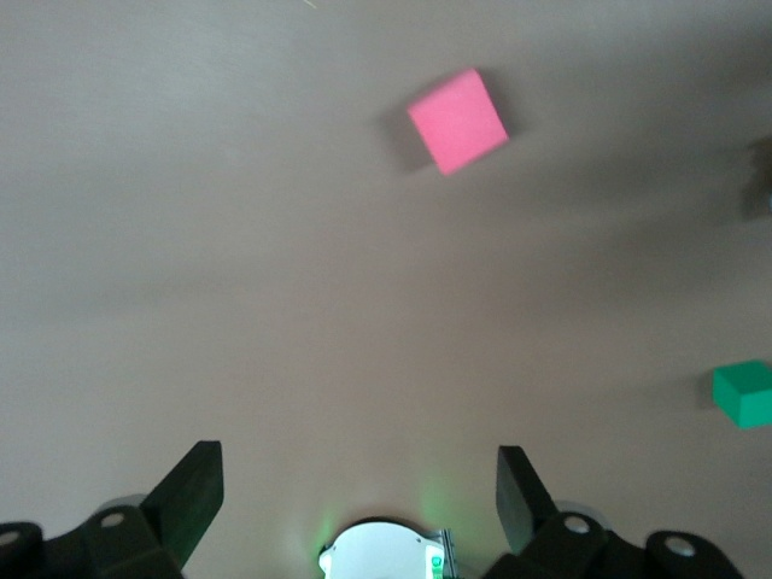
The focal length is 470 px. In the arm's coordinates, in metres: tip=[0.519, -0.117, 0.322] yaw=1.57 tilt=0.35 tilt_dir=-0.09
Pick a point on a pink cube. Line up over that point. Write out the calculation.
Pink cube: at (456, 121)
Where the gripper would land: (388, 214)
Error right in the picture ≈ 0.058 m
Error up in the picture ≈ 0.092 m
Picture right, in the arm's axes = (cos(yaw), sin(yaw)) = (cos(1.57), sin(1.57)) = (0.001, 1.000)
Picture up, in the arm's axes = (-sin(yaw), cos(yaw)) = (-1.000, 0.001)
Move = error right * picture right + error up * picture up = 0.058 * (0.001, 1.000) + 0.092 * (-1.000, 0.001) = (-0.092, 0.058) m
Goal = tip + move = (0.519, -0.117) + (-0.092, 0.058) = (0.427, -0.059) m
Length of the move = sqrt((-0.092)^2 + 0.058^2) = 0.109 m
Lined up to begin with (within 0.02 m)? 0.109 >= 0.02, so no
